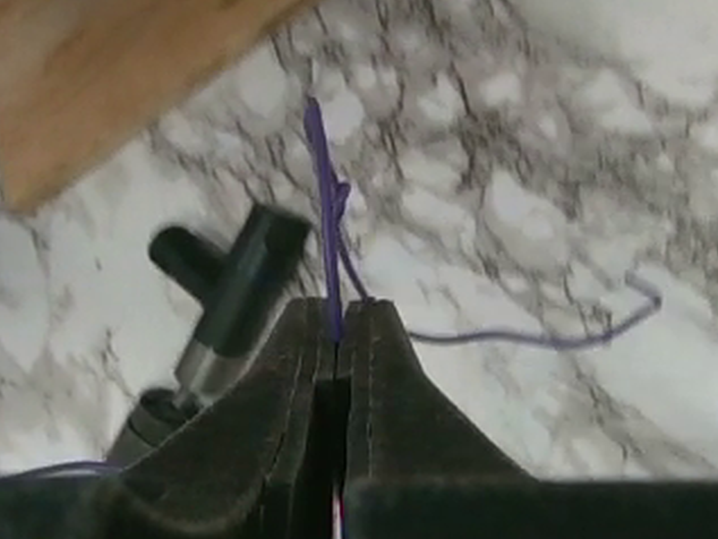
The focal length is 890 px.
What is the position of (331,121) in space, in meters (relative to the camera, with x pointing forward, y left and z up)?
(0.347, 0.011, 0.058)

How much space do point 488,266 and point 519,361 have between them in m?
0.034

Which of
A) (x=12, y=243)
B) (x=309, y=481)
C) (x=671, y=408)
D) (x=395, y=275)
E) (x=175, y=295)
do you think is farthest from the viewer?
(x=12, y=243)

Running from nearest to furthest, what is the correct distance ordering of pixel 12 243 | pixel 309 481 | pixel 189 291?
pixel 309 481
pixel 189 291
pixel 12 243

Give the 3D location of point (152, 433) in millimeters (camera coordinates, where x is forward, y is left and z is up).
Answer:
(339, 77, -61)

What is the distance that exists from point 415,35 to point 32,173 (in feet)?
0.672

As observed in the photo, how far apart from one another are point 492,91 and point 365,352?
21.4 cm

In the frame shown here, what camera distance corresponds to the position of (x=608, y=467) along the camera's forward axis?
0.274m

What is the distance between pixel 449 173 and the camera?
1.036ft

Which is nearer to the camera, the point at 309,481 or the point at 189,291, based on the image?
the point at 309,481

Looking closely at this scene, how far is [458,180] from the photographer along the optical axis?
1.030 feet

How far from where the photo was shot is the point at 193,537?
4.3 centimetres

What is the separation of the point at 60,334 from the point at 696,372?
283 millimetres

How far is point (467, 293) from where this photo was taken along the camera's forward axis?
307mm

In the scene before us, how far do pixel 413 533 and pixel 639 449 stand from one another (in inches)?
10.02

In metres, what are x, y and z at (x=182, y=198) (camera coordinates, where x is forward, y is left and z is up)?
(0.386, 0.076, 0.031)

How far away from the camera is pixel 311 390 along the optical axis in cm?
10.1

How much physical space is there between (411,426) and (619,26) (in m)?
0.234

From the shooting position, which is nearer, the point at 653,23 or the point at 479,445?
the point at 479,445

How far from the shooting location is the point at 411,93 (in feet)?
1.079

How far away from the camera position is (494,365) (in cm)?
29.8

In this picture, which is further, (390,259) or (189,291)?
(189,291)

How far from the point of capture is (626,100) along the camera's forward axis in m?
0.284
